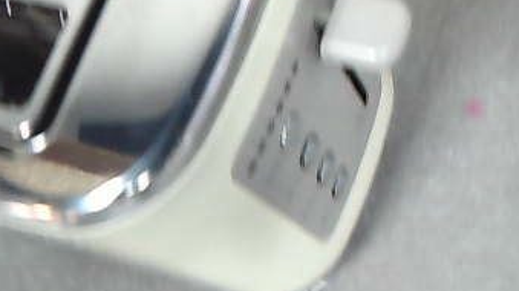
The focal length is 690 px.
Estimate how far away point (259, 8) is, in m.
0.210
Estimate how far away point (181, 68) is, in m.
0.203
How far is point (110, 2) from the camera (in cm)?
21.4
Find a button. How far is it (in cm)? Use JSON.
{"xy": [365, 29], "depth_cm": 23.8}
